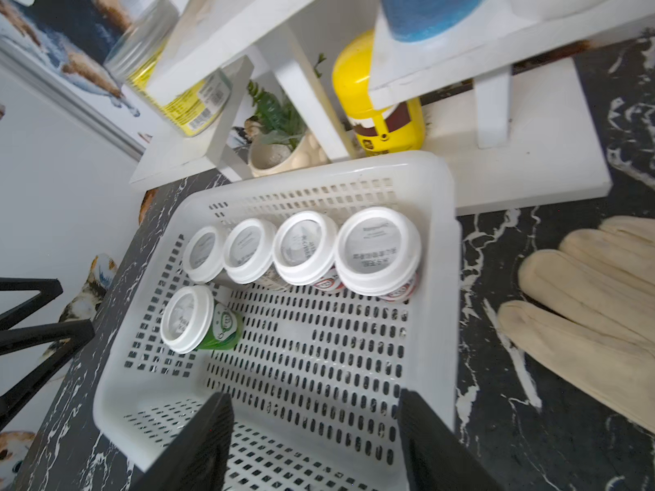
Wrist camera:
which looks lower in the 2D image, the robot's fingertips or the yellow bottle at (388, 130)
the robot's fingertips
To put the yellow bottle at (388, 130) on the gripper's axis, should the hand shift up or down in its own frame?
up
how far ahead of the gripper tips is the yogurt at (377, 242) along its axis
14.7 centimetres
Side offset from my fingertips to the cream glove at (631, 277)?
right by 22.4 centimetres
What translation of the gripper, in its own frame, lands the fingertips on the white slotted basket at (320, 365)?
right by 0.4 centimetres / down by 14.5 centimetres / forward by 14.6 centimetres
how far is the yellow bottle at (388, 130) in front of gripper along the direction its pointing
24.3 centimetres
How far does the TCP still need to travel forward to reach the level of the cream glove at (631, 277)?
10.6 centimetres
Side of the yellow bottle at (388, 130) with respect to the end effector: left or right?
right
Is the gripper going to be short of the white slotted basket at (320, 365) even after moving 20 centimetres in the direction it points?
no
